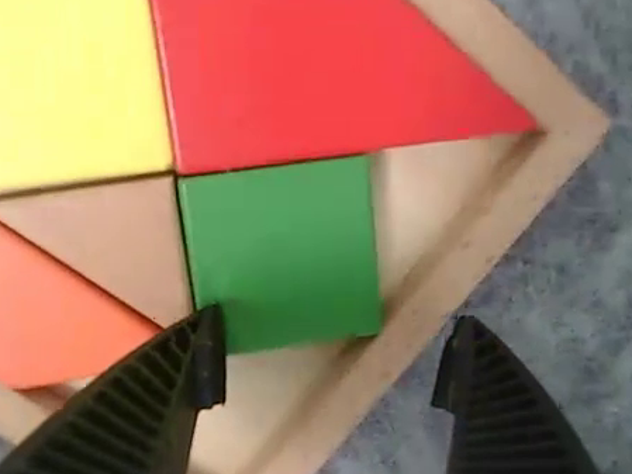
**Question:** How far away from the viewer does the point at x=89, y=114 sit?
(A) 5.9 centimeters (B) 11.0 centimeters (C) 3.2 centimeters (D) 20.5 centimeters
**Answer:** (B) 11.0 centimeters

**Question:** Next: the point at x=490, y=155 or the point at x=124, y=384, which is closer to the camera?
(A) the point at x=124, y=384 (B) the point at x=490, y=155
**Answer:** (A) the point at x=124, y=384

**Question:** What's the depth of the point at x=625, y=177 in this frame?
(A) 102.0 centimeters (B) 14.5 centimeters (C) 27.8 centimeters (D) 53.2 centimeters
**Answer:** (B) 14.5 centimeters

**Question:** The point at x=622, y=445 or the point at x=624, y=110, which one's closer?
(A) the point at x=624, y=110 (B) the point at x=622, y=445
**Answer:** (A) the point at x=624, y=110

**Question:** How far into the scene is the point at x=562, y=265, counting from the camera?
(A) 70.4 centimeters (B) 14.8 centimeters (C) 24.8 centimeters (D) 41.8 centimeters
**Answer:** (B) 14.8 centimeters

